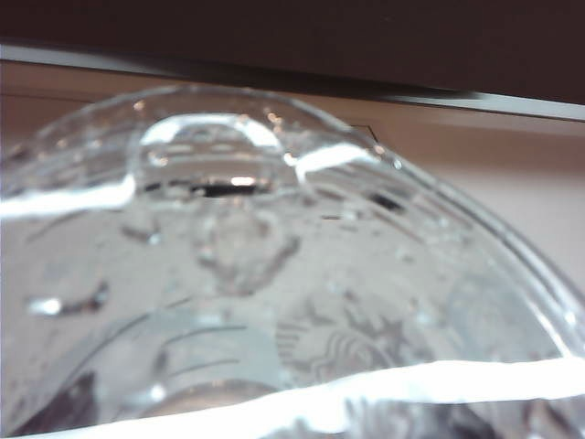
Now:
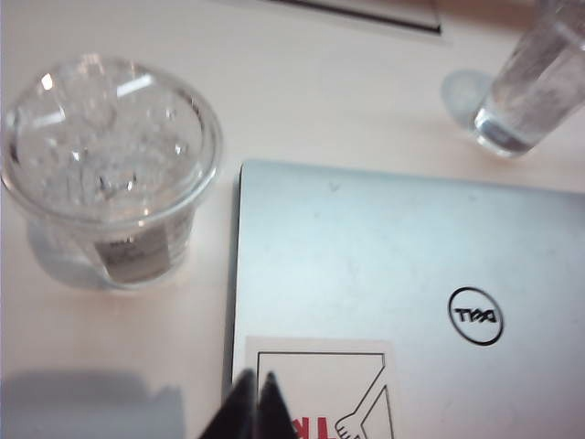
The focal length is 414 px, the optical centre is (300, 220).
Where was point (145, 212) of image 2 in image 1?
out of view
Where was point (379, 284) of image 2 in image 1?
out of view
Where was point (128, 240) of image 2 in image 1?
out of view
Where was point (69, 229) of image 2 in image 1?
out of view
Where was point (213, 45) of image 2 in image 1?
out of view
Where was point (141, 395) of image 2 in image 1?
out of view
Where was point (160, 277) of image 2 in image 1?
out of view
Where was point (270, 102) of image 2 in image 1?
out of view
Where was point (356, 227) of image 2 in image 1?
out of view
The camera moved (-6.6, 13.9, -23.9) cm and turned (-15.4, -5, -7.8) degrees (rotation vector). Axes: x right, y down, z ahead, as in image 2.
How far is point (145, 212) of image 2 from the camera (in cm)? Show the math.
Same point in image 1: out of view, so can't triangulate
Depth by eye ≈ 18.0 cm
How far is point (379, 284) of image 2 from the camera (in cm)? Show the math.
Same point in image 1: out of view, so can't triangulate
Depth by eye ≈ 28.2 cm
